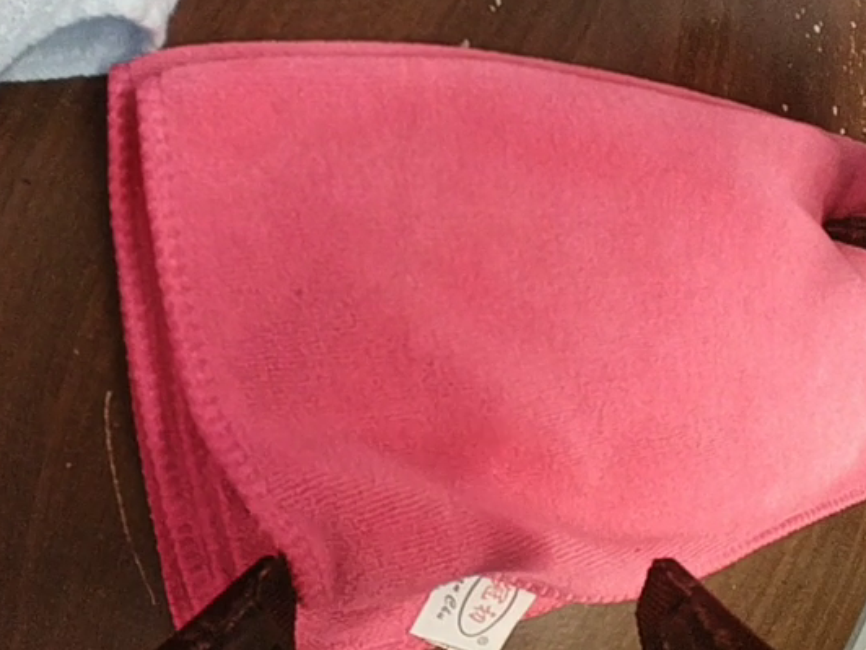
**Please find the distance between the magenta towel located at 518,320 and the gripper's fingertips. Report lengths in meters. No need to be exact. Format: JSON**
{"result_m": 0.06}

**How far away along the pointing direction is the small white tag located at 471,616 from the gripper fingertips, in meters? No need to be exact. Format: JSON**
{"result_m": 0.02}

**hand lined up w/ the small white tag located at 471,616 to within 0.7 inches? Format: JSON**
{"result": false}

